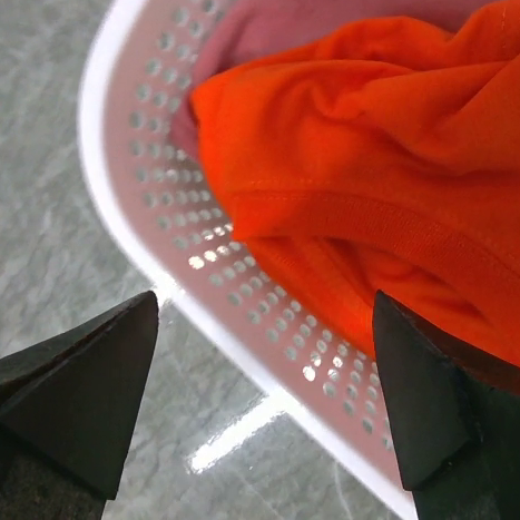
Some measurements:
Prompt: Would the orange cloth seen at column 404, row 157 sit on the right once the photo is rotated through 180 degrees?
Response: no

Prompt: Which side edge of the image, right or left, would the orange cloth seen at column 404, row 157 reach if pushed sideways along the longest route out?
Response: left

